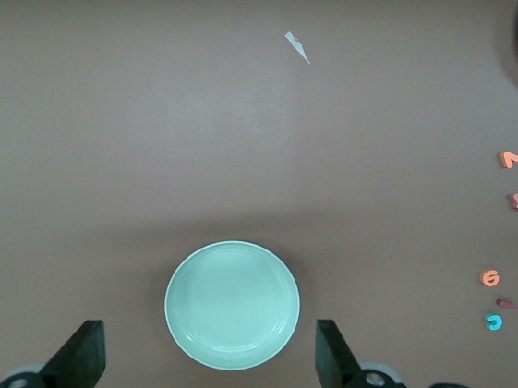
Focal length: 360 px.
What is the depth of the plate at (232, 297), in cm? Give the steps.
Actual span ≈ 19.7 cm
Edges: (164, 305), (299, 305)
Apparent span = 299 - 164 = 135 px
Depth = focal length * actual span / apparent span = 360 * 19.7 / 135 = 52.5 cm
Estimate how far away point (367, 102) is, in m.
0.522
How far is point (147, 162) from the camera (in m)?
0.521
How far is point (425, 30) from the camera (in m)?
0.514
